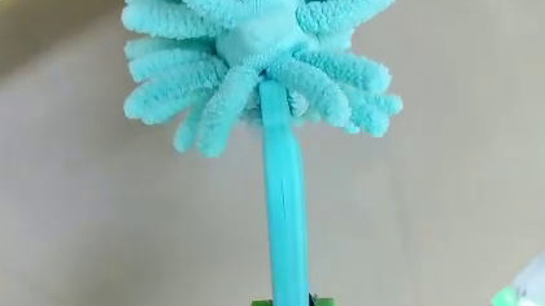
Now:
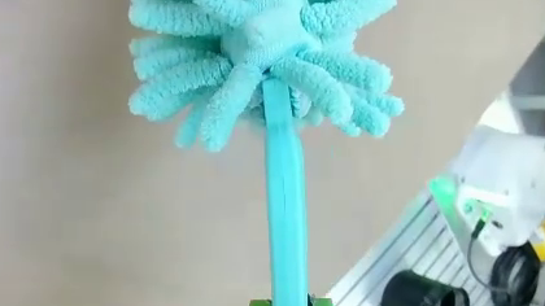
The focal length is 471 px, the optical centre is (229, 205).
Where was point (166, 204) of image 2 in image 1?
[229, 299]
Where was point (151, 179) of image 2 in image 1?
[218, 274]
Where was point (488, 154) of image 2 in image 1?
out of view
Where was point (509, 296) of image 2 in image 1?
out of view
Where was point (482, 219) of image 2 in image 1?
out of view
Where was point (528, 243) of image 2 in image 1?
out of view
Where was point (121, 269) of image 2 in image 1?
out of view
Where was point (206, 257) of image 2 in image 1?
out of view
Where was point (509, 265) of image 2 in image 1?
out of view
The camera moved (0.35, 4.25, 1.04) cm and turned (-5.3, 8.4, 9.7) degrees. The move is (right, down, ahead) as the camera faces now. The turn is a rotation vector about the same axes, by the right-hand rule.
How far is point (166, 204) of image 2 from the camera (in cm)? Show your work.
Same point in image 1: (229, 299)
Lens distortion: small
With the camera's turn undone = (229, 299) rotated by (5.3, -8.4, -9.7) degrees = (172, 260)
Shift in y = 260 − 204 = 56 px
Pixels from centre = 260 − 205 = 55 px
Depth = (focal length × move down − pixels from centre × move ahead) ÷ shift = (471 × 4.25 − 55 × 1.04) ÷ 56 = (2001.75 − 57.2) ÷ 56 = 1944.55 ÷ 56 = 34.7 cm
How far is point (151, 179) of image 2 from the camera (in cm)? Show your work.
Same point in image 1: (218, 274)
Lens distortion: small
With the camera's turn undone = (218, 274) rotated by (5.3, -8.4, -9.7) degrees = (157, 237)
Shift in y = 237 − 179 = 58 px
Pixels from centre = 237 − 205 = 32 px
Depth = (focal length × move down − pixels from centre × move ahead) ÷ shift = (471 × 4.25 − 32 × 1.04) ÷ 58 = (2001.75 − 33.28) ÷ 58 = 1968.47 ÷ 58 = 33.9 cm
